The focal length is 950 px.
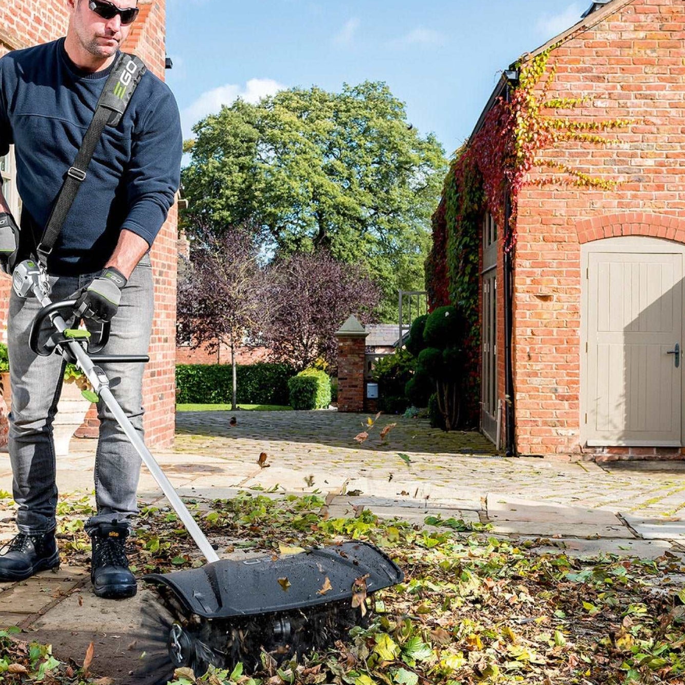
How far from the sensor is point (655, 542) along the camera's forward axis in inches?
202

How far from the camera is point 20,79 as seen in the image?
3.57 meters

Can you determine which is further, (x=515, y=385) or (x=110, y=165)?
(x=515, y=385)

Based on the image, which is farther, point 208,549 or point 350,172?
point 350,172

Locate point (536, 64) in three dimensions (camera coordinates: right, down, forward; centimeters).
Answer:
(212, -304, 1039)

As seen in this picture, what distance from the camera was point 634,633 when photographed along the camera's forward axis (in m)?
3.52

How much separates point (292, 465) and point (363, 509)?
356 centimetres

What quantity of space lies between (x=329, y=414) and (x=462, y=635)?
16873mm

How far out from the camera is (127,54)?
355 centimetres

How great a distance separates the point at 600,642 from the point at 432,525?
1890mm

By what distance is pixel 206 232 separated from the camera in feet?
122

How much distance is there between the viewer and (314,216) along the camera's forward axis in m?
38.4

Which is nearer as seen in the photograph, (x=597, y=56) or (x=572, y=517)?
(x=572, y=517)

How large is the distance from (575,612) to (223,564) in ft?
5.58

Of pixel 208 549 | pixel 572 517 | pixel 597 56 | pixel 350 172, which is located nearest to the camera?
pixel 208 549

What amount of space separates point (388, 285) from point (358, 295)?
294 inches

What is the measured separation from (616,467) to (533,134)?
12.0ft

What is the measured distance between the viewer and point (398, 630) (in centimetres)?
319

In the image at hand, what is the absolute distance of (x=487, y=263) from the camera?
43.0 feet

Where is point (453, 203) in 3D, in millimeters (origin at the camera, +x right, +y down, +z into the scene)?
(1693, -2129, 14566)

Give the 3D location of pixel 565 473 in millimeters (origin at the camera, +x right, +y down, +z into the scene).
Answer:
(2100, 1234, 9018)

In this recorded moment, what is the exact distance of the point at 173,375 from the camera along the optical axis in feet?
35.2

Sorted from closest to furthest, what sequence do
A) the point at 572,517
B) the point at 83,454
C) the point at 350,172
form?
the point at 572,517 < the point at 83,454 < the point at 350,172
